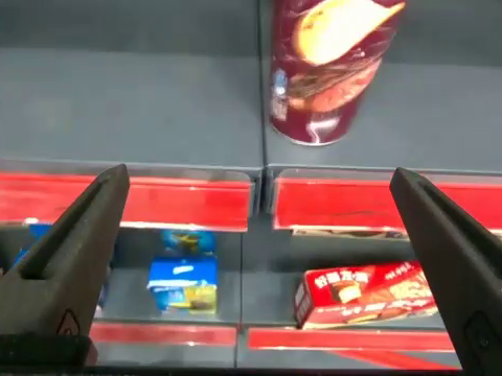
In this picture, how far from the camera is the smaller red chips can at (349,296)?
Along the camera's viewing axis, the smaller red chips can at (349,296) is 49.4 centimeters out.
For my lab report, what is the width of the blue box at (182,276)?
Edge to edge, the blue box at (182,276) spans 9.8 centimeters.
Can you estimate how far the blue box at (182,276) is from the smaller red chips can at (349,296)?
The direct distance between the smaller red chips can at (349,296) and the blue box at (182,276) works out to 24.4 centimeters.
